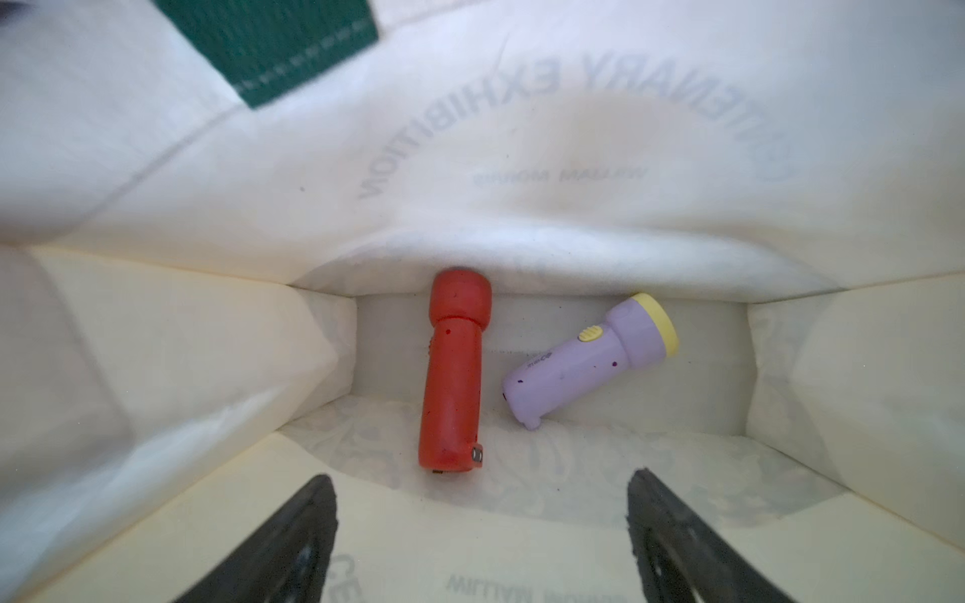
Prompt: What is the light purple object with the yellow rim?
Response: A flashlight

Prompt: Does the red flashlight @ (454, 376) measure less than 0.7 inches from side to side? (yes/no)
Response: No.

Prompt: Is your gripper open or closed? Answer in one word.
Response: Open

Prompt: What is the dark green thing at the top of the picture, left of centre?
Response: A stitched fabric strip

